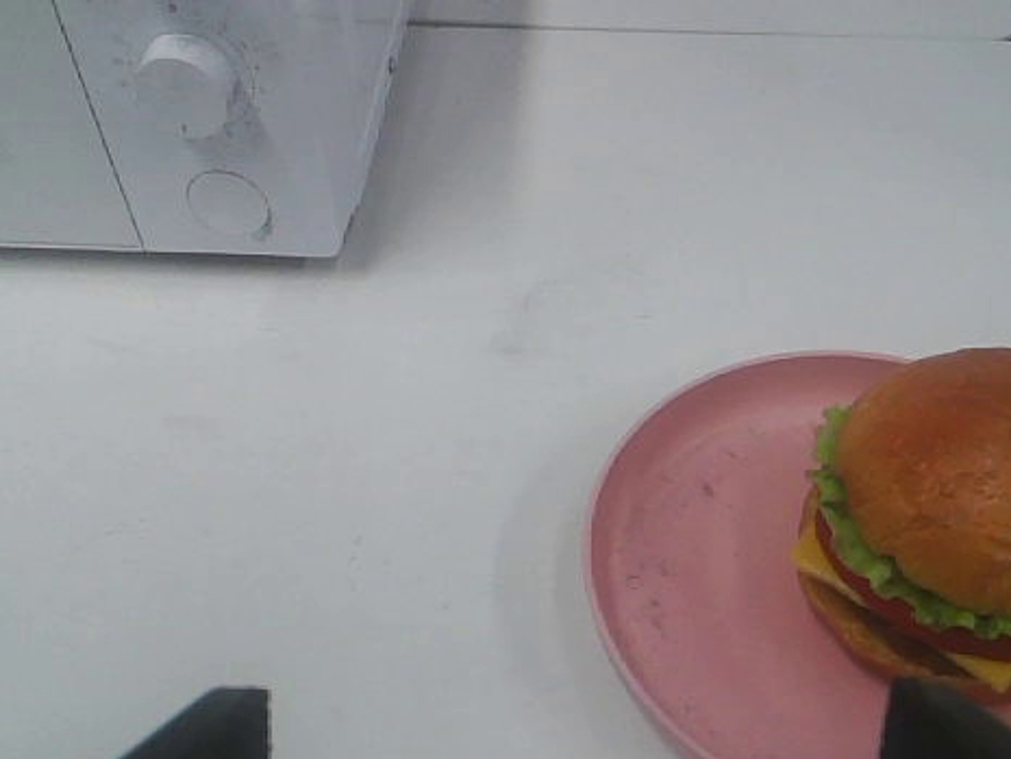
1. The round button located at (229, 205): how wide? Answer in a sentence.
I'd put it at 35 mm.
